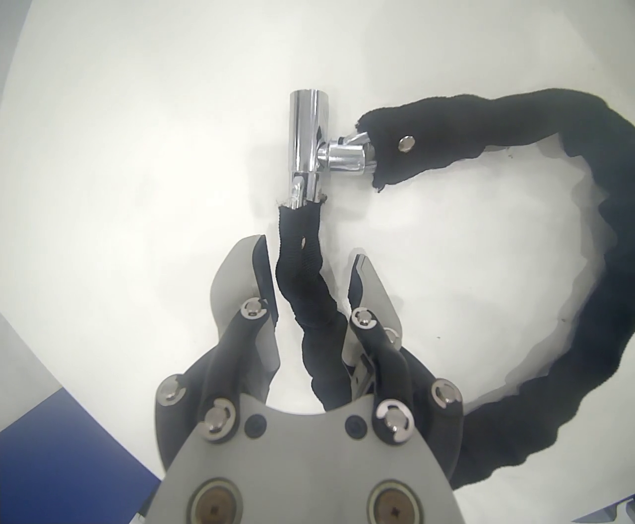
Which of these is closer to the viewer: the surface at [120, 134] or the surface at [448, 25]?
the surface at [448, 25]
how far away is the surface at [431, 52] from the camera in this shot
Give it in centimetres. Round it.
10 cm
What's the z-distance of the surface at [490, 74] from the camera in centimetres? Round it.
10 cm
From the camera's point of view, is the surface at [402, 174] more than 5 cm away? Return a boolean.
true
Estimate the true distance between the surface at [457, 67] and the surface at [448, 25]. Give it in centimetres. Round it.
2 cm
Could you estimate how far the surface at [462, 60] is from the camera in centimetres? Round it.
10 cm
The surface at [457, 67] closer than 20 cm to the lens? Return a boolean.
true
